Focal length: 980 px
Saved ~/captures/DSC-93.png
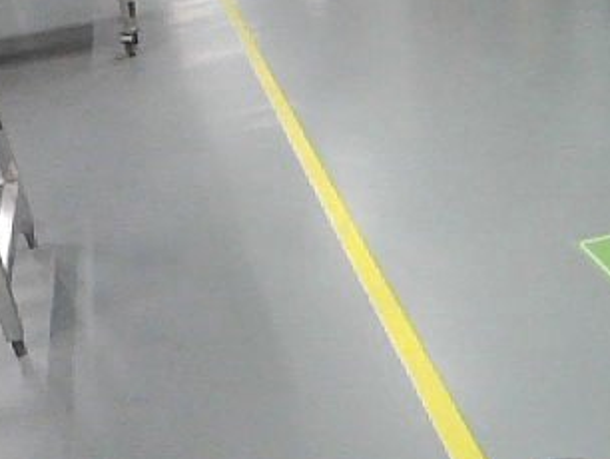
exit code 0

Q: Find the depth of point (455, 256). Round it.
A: about 231 centimeters
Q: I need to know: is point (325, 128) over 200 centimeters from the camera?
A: yes
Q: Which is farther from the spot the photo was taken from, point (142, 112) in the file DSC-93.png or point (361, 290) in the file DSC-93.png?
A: point (142, 112) in the file DSC-93.png
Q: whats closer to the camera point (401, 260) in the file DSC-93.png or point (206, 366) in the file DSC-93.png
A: point (206, 366) in the file DSC-93.png
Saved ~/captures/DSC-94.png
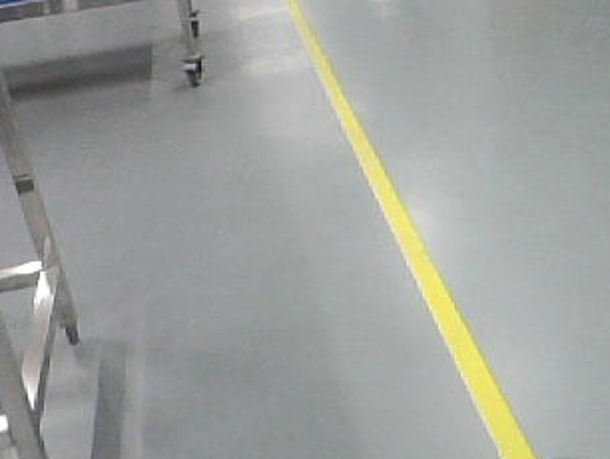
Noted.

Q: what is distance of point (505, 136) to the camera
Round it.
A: about 290 centimeters
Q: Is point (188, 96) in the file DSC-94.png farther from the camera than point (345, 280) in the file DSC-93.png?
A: yes
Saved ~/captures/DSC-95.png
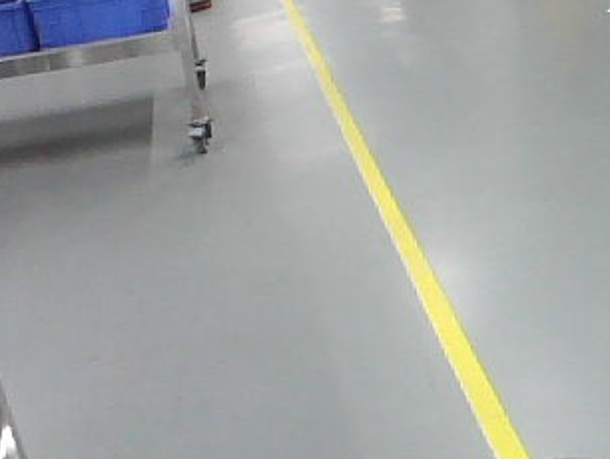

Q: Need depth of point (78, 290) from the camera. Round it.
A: about 244 centimeters
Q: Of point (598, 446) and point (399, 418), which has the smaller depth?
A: point (598, 446)
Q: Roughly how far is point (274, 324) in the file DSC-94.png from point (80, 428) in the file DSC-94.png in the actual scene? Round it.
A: about 47 centimeters
